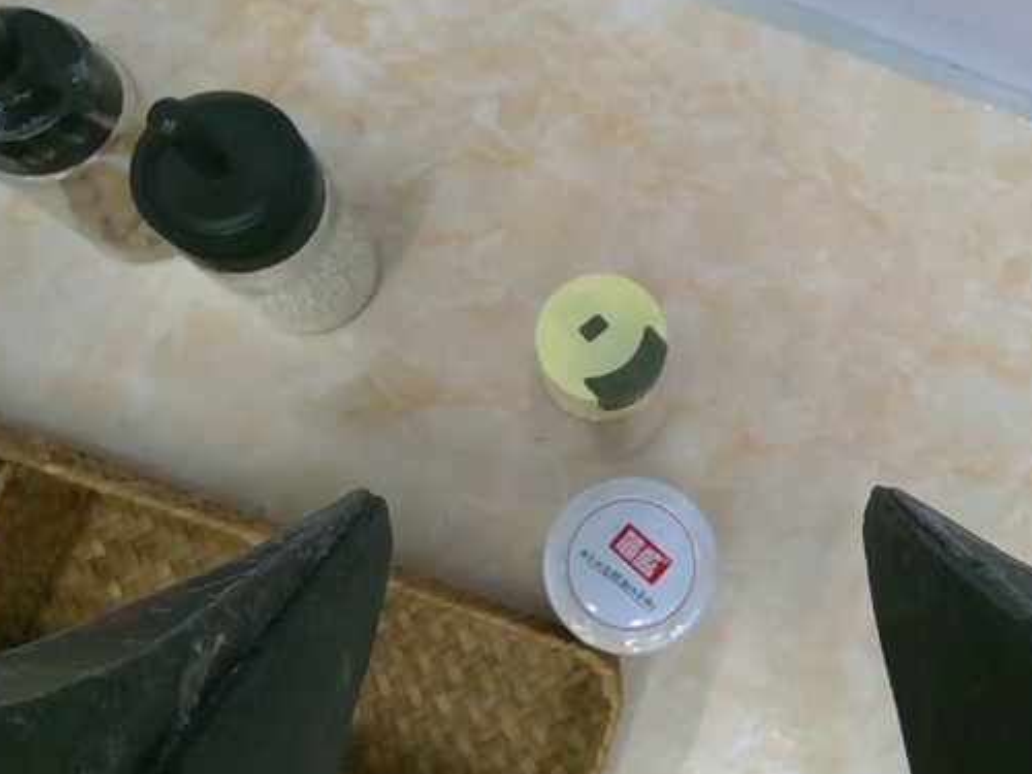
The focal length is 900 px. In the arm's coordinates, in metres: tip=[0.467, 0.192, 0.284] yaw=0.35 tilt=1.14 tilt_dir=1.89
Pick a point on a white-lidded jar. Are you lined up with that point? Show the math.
White-lidded jar: at (628, 564)
Spot straight below the gripper: (599, 569)
Error right in the image ≈ 0.010 m
Error up in the image ≈ 0.002 m
Image right, in the arm's axes = (cos(yaw), sin(yaw)) = (cos(0.35), sin(0.35)) = (0.939, 0.343)
Image up, in the arm's axes = (-sin(yaw), cos(yaw)) = (-0.343, 0.939)
Move = error right × image right + error up × image up = 0.010 × (0.939, 0.343) + 0.002 × (-0.343, 0.939) = (0.009, 0.005) m
Goal = tip + move = (0.467, 0.192) + (0.009, 0.005) = (0.476, 0.197) m
Distance to move = √(0.009² + 0.005²) = 0.010 m
Lined up (within 0.02 m)? 0.010 < 0.02, so yes
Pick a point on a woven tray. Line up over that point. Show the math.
Woven tray: at (488, 698)
Spot straight below the gripper: (599, 569)
Error right in the image ≈ -0.045 m
Error up in the image ≈ -0.050 m
Image right, in the arm's axes = (cos(yaw), sin(yaw)) = (cos(0.35), sin(0.35)) = (0.939, 0.343)
Image up, in the arm's axes = (-sin(yaw), cos(yaw)) = (-0.343, 0.939)
Move = error right × image right + error up × image up = -0.045 × (0.939, 0.343) + (-0.050) × (-0.343, 0.939) = (-0.025, -0.062) m
Goal = tip + move = (0.467, 0.192) + (-0.025, -0.062) = (0.442, 0.130) m
Distance to move = √((-0.025)² + (-0.062)²) = 0.067 m
Lined up before the move (within 0.02 m)? 0.067 ≥ 0.02, so no
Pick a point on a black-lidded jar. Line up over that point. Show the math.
Black-lidded jar: at (34, 98)
Spot straight below the gripper: (599, 569)
Error right in the image ≈ -0.203 m
Error up in the image ≈ 0.158 m
Image right, in the arm's axes = (cos(yaw), sin(yaw)) = (cos(0.35), sin(0.35)) = (0.939, 0.343)
Image up, in the arm's axes = (-sin(yaw), cos(yaw)) = (-0.343, 0.939)
Move = error right × image right + error up × image up = -0.203 × (0.939, 0.343) + 0.158 × (-0.343, 0.939) = (-0.245, 0.079) m
Goal = tip + move = (0.467, 0.192) + (-0.245, 0.079) = (0.222, 0.271) m
Distance to move = √((-0.245)² + 0.079²) = 0.257 m
Lined up before the move (within 0.02 m)? 0.257 ≥ 0.02, so no
